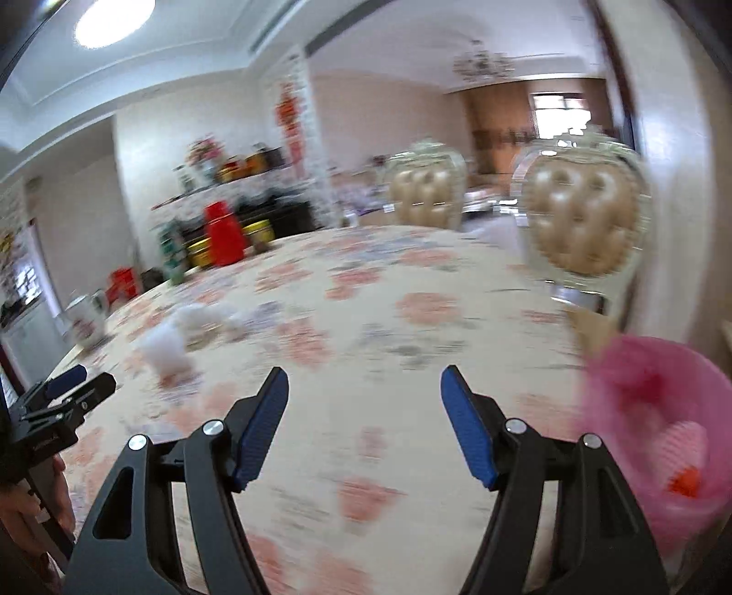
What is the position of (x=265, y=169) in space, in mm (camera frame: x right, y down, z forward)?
(-1046, -1371, 2576)

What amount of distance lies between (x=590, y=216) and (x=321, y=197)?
2384mm

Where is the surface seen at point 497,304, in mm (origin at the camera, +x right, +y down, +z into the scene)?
(189, 4, 374)

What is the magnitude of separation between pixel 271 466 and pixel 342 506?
7.6cm

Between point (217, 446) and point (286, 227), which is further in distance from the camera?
point (286, 227)

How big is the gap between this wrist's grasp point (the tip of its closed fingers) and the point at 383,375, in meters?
0.170

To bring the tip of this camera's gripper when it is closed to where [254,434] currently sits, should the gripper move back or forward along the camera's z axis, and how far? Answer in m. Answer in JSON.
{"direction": "back", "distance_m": 0.051}

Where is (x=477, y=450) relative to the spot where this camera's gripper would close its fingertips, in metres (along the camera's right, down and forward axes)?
(0.034, 0.010, -0.055)

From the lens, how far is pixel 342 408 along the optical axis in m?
0.258

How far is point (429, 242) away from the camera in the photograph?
70.8 cm

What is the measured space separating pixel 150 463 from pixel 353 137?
4.156 metres

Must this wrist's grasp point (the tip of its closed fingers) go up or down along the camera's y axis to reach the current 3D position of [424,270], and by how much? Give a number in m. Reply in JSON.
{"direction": "up", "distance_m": 0.096}

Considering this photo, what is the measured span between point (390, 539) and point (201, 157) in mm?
3090

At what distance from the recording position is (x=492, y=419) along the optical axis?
0.080m

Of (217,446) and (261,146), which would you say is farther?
(261,146)

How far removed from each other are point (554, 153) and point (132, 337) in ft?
4.509

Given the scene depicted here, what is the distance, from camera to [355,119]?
342.8cm

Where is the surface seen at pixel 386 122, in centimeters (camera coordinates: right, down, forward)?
(31.4, -276.6, 374.0)

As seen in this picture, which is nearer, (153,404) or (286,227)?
(153,404)

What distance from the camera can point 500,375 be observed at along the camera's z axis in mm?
252

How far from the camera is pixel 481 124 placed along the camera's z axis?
14.524 feet

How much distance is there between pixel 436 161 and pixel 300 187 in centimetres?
193.9

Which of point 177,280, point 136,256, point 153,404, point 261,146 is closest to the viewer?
point 153,404

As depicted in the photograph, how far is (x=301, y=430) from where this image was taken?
23.8 centimetres

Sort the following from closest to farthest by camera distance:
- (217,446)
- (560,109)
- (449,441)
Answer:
(217,446) < (449,441) < (560,109)

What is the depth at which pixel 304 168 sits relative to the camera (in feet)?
8.482

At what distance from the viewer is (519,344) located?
0.285 metres
